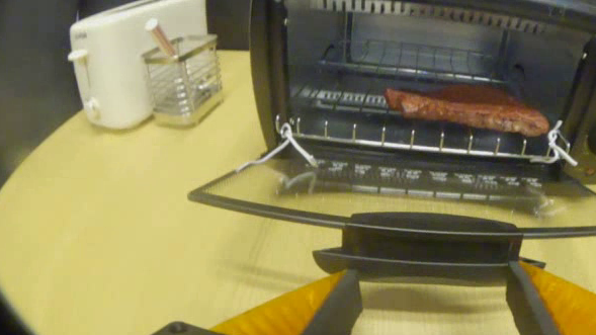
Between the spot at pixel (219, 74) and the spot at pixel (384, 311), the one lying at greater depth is the spot at pixel (219, 74).
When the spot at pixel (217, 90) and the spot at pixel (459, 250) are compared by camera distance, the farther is the spot at pixel (217, 90).
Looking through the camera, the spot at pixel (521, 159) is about 26.3 centimetres away.
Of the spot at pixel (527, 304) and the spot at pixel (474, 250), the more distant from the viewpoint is the spot at pixel (474, 250).
